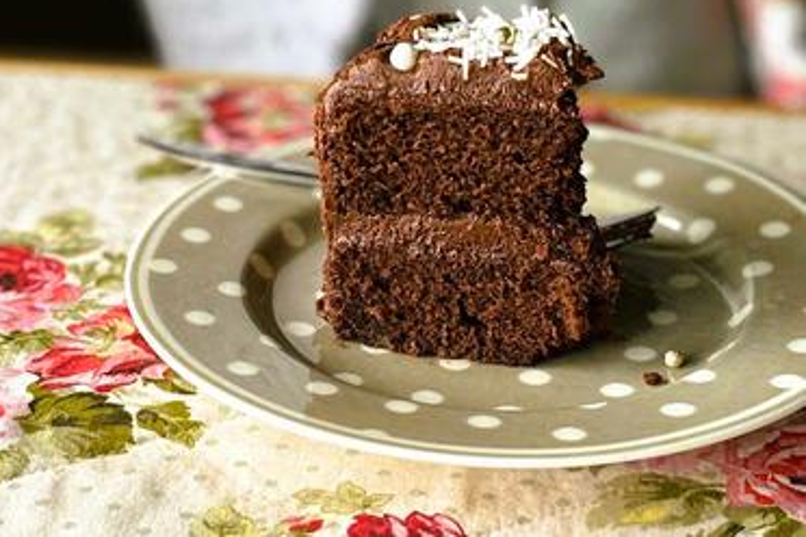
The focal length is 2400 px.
How far back from the lens is the silver fork at pixel <310, 178>? -> 728 millimetres
Tell me how wide the chocolate cake at pixel <462, 191> is. -> 70 millimetres
